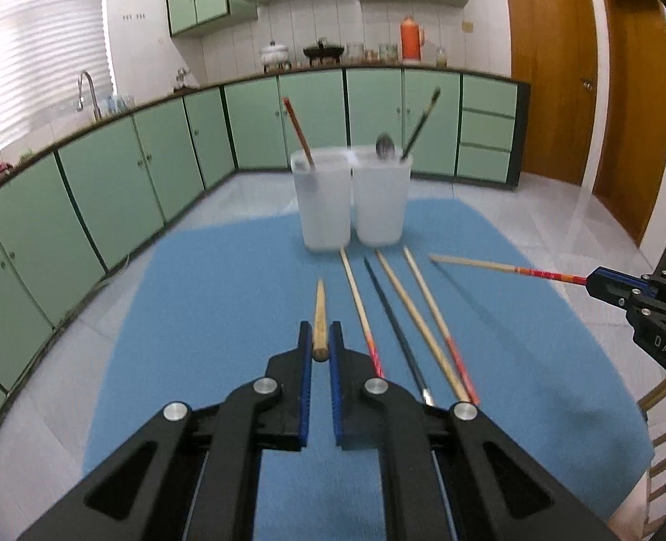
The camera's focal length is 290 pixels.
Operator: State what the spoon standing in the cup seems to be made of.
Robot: Shiny metal
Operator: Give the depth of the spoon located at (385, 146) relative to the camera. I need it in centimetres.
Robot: 36.3
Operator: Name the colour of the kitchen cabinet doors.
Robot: The kitchen cabinet doors are pale green.
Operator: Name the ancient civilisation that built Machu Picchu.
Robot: Machu Picchu was built by the Inca.
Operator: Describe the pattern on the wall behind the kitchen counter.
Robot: A grid of tiles
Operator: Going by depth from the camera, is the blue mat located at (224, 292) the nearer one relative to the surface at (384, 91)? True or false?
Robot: True.
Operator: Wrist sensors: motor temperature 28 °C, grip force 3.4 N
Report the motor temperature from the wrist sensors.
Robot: The motor temperature is 28 °C.
